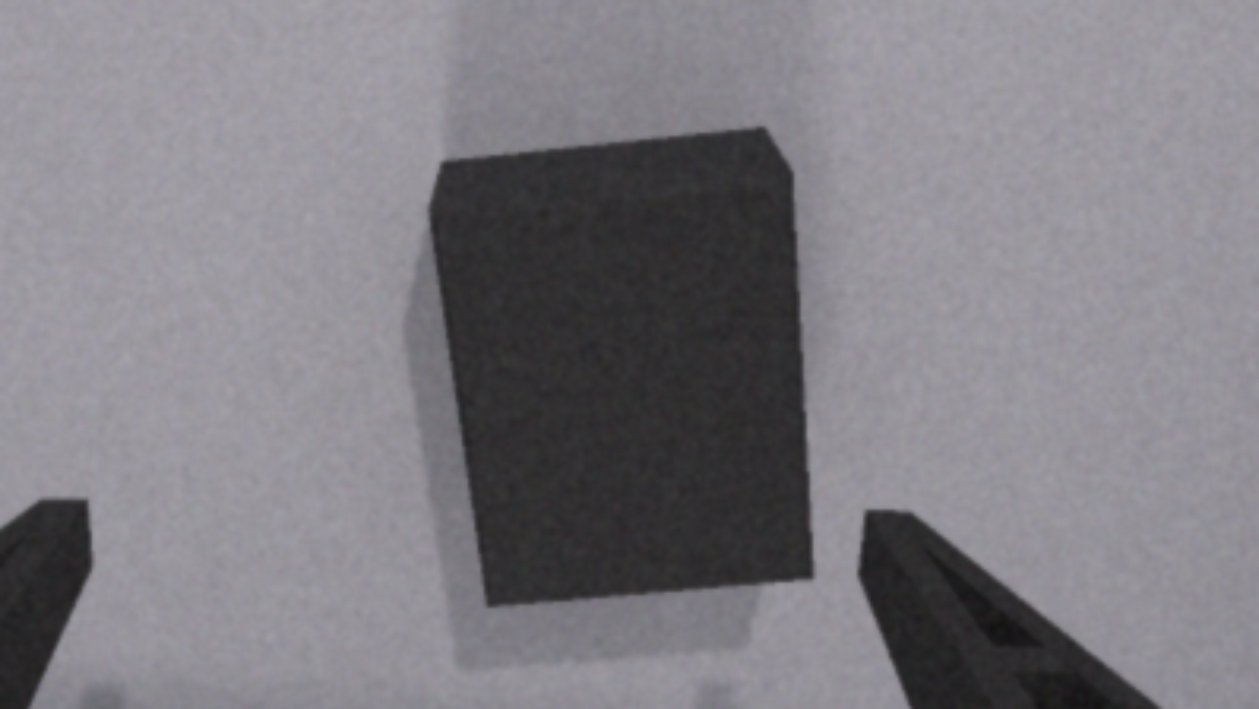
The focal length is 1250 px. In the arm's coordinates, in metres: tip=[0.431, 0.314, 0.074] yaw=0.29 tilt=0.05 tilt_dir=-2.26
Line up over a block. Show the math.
Block: at (627, 365)
Where the gripper would land: (489, 418)
Gap right in the image ≈ 0.016 m
Gap up in the image ≈ 0.008 m
Image right, in the arm's axes = (cos(yaw), sin(yaw)) = (cos(0.29), sin(0.29)) = (0.958, 0.286)
Image up, in the arm's axes = (-sin(yaw), cos(yaw)) = (-0.286, 0.958)
Move = gap right × image right + gap up × image up = 0.016 × (0.958, 0.286) + 0.008 × (-0.286, 0.958) = (0.013, 0.012) m
Goal = tip + move = (0.431, 0.314) + (0.013, 0.012) = (0.444, 0.326) m
Length of the move = √(0.013² + 0.012²) = 0.018 m
Already lined up (within 0.02 m)? 0.018 < 0.02, so yes
